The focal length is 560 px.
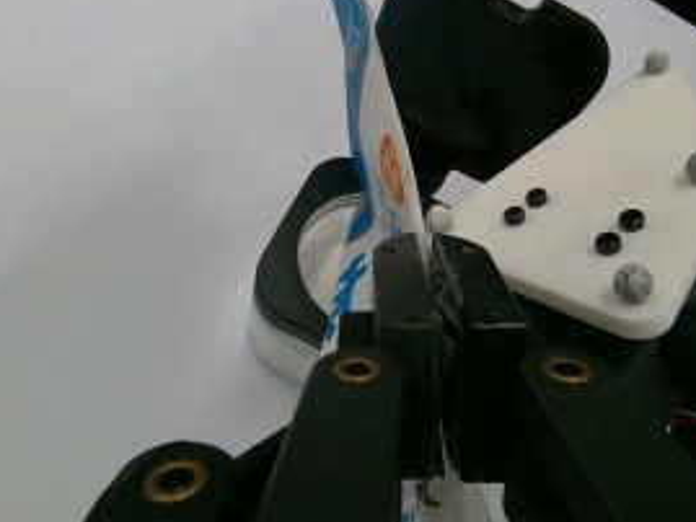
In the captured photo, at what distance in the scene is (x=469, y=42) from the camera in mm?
181

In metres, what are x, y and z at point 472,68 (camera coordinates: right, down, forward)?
(0.042, -0.064, 0.187)

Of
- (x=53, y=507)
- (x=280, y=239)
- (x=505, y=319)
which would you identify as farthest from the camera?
(x=53, y=507)

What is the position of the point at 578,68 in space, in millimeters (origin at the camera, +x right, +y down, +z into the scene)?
(72, -60, 174)

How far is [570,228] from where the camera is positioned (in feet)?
0.457

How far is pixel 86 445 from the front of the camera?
23.9 cm

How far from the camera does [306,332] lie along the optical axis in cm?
19.4

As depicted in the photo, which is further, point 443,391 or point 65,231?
point 65,231

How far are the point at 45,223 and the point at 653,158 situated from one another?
0.259 metres

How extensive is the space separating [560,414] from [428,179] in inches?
6.73

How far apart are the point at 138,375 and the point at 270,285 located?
9.8cm

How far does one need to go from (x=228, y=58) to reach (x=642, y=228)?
0.881 ft

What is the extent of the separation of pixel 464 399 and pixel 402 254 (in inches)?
1.30

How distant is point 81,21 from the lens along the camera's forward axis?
32.2cm

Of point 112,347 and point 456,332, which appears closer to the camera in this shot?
point 456,332

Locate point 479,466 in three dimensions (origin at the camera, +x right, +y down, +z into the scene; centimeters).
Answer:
(2.0, 3.1, 8.4)

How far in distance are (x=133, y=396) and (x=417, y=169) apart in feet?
0.520

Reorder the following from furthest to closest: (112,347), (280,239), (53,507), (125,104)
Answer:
(125,104)
(112,347)
(53,507)
(280,239)

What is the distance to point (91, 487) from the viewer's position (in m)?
0.233

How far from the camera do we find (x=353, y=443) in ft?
0.198

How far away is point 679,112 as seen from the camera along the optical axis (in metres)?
0.151

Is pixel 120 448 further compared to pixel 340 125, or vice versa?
pixel 340 125

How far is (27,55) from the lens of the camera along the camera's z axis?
1.006 feet
